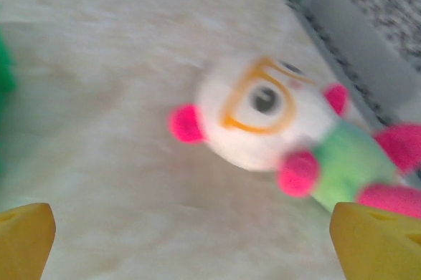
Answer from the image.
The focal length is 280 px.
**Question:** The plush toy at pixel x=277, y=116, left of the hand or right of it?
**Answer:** right

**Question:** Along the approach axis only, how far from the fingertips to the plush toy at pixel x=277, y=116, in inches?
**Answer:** 4.8 inches

